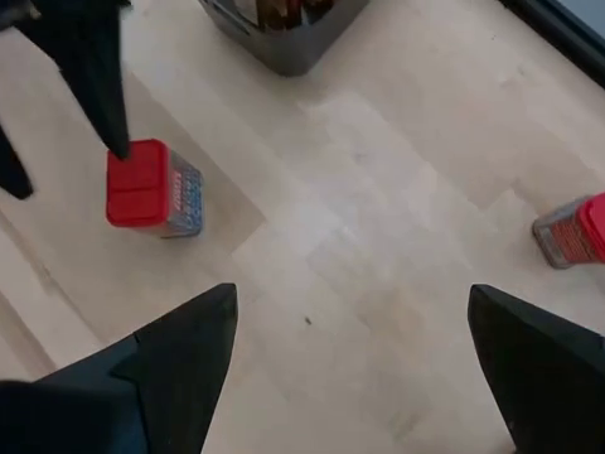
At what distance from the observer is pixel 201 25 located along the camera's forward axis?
16.17 inches

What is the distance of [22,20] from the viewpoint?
7.43 inches

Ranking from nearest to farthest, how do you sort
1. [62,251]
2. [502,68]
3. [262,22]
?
1. [262,22]
2. [502,68]
3. [62,251]

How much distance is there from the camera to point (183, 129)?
0.40 m

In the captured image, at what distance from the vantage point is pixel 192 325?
3.10 inches

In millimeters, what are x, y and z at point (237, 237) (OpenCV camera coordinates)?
(-59, 10, 375)

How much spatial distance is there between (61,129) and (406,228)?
0.35m

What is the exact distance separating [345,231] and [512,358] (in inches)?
11.06

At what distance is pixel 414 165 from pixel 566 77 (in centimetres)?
15.9

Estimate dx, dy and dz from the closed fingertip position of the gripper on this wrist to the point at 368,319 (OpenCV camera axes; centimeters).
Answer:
(4.4, 6.1, 24.2)

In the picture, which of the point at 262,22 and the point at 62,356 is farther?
the point at 62,356

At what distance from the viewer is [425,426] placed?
0.33 meters

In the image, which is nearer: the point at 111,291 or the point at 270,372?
the point at 270,372

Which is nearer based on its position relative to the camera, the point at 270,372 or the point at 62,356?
the point at 270,372

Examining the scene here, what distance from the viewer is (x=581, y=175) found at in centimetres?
34.6

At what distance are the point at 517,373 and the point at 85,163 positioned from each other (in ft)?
1.39

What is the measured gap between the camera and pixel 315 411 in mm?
345

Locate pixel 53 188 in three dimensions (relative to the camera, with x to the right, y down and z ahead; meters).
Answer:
(-0.244, -0.038, 0.405)

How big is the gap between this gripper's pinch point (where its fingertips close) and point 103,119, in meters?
0.17

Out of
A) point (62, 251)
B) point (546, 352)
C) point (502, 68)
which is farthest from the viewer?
point (62, 251)

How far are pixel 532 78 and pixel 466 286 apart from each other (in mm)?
199

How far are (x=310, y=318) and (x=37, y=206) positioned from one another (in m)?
0.29

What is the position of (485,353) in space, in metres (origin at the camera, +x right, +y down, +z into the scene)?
(0.043, 0.030, 0.095)

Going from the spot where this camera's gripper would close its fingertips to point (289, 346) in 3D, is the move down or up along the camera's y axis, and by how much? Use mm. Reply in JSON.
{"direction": "down", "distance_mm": 85}

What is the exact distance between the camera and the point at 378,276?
0.35 m

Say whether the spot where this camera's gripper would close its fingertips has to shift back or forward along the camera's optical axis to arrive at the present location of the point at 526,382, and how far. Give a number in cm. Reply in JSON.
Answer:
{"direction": "back", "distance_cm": 2.9}

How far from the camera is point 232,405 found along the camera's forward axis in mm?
354
